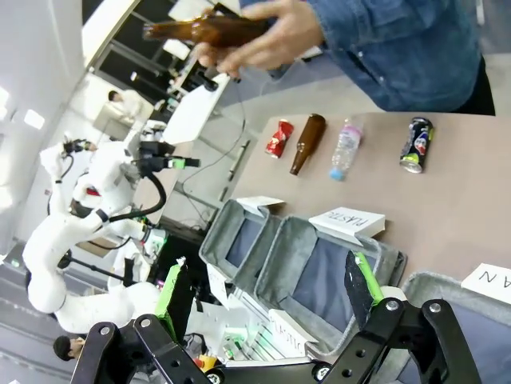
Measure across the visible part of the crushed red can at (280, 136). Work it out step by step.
True size ≈ 13.3 cm
Opposite edges: (271, 155), (288, 121)
Apparent size = √((288 − 271)² + (155 − 121)²) = 38 px
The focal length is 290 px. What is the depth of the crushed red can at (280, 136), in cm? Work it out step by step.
Depth = focal length × true size ÷ apparent size = 290 × 13.3 ÷ 38 = 101.5 cm
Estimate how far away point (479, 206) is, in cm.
40.8
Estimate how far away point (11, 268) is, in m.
3.465
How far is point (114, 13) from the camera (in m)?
4.305
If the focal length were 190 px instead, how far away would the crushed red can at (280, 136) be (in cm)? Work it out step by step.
Depth = focal length × true size ÷ apparent size = 190 × 13.3 ÷ 38 = 66.5 cm
